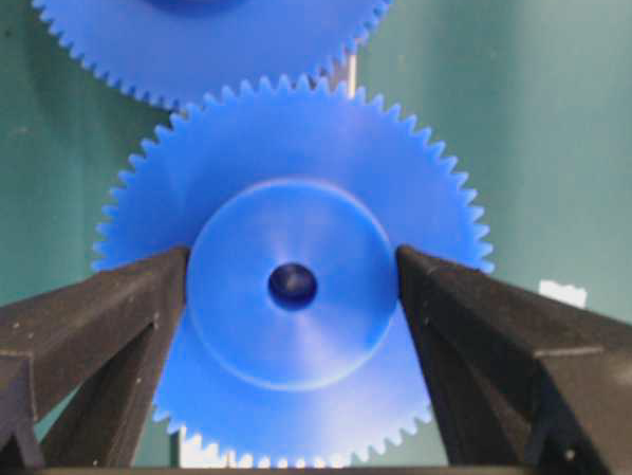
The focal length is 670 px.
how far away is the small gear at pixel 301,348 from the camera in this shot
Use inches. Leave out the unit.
6.2

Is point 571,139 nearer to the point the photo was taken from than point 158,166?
no

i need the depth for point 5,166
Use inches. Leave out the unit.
9.8

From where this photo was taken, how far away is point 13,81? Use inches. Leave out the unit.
9.8

